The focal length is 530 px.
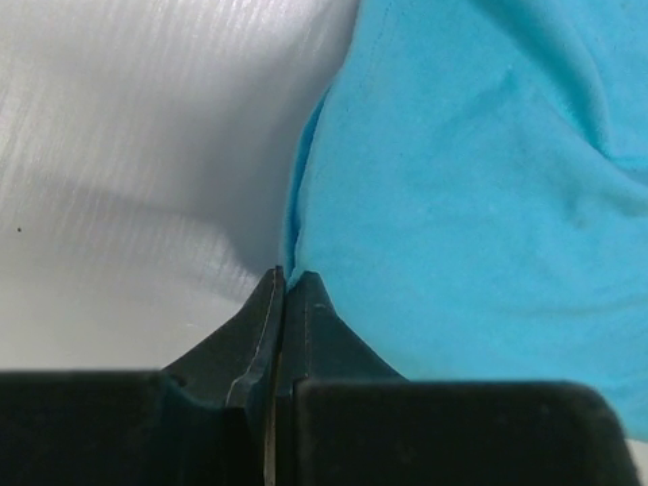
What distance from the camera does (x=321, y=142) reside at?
0.17m

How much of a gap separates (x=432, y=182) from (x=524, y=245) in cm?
5.5

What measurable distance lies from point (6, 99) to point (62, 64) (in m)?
0.02

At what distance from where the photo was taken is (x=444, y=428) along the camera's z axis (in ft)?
0.11

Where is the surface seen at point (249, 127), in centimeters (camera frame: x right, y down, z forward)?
(-2.3, -3.6, 16.4)

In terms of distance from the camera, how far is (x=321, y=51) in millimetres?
163

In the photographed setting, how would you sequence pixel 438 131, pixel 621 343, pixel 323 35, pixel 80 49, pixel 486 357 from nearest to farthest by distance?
pixel 80 49 → pixel 323 35 → pixel 438 131 → pixel 486 357 → pixel 621 343

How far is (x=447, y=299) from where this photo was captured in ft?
0.70

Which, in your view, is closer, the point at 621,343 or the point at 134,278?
the point at 134,278

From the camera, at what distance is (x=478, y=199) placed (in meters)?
0.20

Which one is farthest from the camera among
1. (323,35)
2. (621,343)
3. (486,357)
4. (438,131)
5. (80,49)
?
(621,343)

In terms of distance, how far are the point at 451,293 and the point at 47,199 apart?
0.489 feet

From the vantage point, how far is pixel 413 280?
8.05 inches

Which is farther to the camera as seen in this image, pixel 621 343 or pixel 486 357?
pixel 621 343

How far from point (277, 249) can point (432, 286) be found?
0.07 meters

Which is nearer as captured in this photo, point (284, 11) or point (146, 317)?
point (284, 11)

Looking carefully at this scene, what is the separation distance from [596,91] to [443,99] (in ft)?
0.20

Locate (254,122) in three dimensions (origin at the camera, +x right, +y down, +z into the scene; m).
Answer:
(-0.022, -0.038, 0.164)

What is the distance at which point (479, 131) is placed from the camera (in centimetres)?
18.8

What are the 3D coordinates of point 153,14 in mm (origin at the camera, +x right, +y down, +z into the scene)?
(-47, -63, 142)

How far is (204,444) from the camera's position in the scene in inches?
1.76

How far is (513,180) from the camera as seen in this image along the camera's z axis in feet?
0.66

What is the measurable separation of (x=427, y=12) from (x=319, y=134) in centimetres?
5.2
